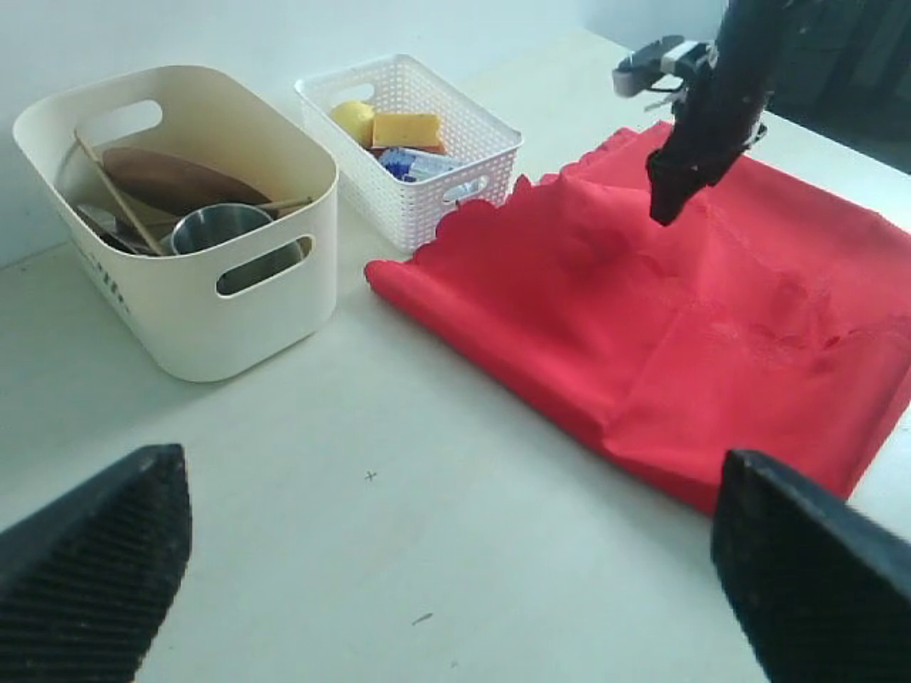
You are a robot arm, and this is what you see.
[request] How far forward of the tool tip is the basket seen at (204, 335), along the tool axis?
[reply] 0.362 m
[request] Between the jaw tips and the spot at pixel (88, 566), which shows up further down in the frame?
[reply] the spot at pixel (88, 566)
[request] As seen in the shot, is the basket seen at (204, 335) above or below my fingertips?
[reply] above
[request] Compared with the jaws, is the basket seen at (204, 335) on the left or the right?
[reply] left
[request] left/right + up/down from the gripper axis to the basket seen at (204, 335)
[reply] left by 0.179 m, down by 0.121 m
